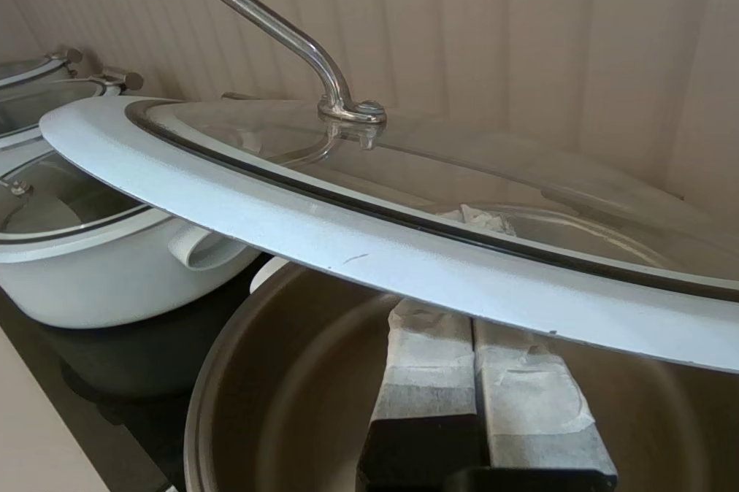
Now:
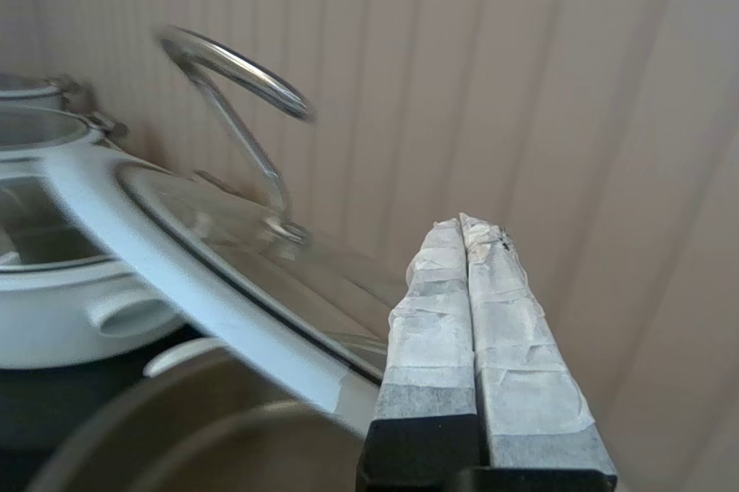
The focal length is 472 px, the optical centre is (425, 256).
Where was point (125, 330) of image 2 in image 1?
[217, 259]
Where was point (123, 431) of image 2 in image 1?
[246, 345]
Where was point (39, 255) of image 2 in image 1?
[101, 210]
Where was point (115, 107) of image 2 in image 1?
[120, 62]
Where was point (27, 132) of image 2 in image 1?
[48, 108]
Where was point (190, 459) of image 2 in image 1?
[317, 364]
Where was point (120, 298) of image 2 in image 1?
[195, 232]
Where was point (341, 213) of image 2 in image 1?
[389, 90]
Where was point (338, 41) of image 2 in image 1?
out of view
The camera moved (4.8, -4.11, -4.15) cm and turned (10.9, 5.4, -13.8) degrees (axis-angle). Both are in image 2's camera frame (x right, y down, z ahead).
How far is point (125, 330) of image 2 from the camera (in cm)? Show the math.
In image 1: (217, 259)
Lens distortion: small
Without the rotation = (217, 259) rotated by (-10.9, -5.4, 13.8) degrees = (154, 293)
Parallax in y = 293 - 330 = -37 px
Pixels from centre = 293 - 256 = 37 px
Depth = (focal length * move down - pixels from centre * move ahead) / parallax = (472 * (-4.11) - 37 * (-4.15)) / (-37) = (-1939.92 - (-153.55)) / (-37) = -1786.37 / (-37) = 48.3 cm
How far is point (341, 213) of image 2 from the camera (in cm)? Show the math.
In image 1: (389, 90)
Lens distortion: small
Without the rotation = (389, 90) rotated by (-10.9, -5.4, 13.8) degrees = (376, 175)
Parallax in y = 175 - 213 = -38 px
Pixels from centre = 175 - 256 = -81 px
Depth = (focal length * move down - pixels from centre * move ahead) / parallax = (472 * (-4.11) - (-81) * (-4.15)) / (-38) = (-1939.92 - 336.15) / (-38) = -2276.07 / (-38) = 59.9 cm
